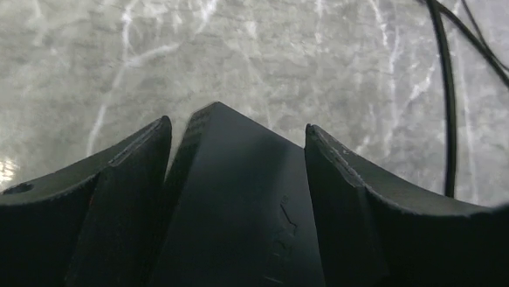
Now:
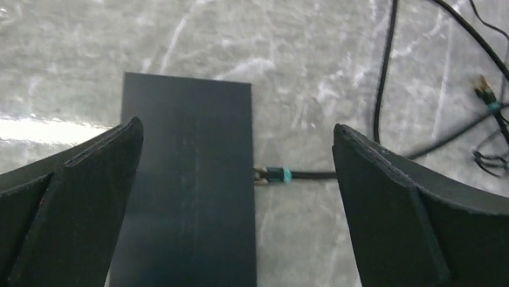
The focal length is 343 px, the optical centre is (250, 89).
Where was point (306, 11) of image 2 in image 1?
[306, 49]
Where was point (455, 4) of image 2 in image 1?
[453, 9]
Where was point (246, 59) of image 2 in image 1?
hidden
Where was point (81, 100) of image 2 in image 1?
out of view
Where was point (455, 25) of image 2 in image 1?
[459, 37]
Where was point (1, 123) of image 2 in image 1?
out of view
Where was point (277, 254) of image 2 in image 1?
out of view
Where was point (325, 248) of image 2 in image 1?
out of view
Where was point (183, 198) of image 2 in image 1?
out of view
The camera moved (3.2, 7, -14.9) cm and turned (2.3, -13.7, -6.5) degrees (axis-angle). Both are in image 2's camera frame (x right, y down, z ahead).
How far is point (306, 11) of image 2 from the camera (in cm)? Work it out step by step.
Match in image 1: (306, 49)
Lens distortion: small
Without the rotation = (306, 49) rotated by (-2.3, 13.7, 6.5) degrees = (399, 72)
Shift in x = 399 - 306 = 93 px
Pixels from centre = 399 - 250 = 149 px
Depth = (focal length · move right - pixels from centre · move ahead) / shift = (343 · 3.2 - 149 · (-14.9)) / 93 = (1097.6 - (-2220.1)) / 93 = 3317.7 / 93 = 35.7 cm
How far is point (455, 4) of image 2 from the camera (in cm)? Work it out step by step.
Match in image 1: (453, 9)
Lens distortion: small
Without the rotation = (453, 9) rotated by (-2.3, 13.7, 6.5) degrees = (592, 42)
Shift in x = 592 - 455 = 137 px
Pixels from centre = 592 - 250 = 342 px
Depth = (focal length · move right - pixels from centre · move ahead) / shift = (343 · 3.2 - 342 · (-14.9)) / 137 = (1097.6 - (-5095.8)) / 137 = 6193.4 / 137 = 45.2 cm
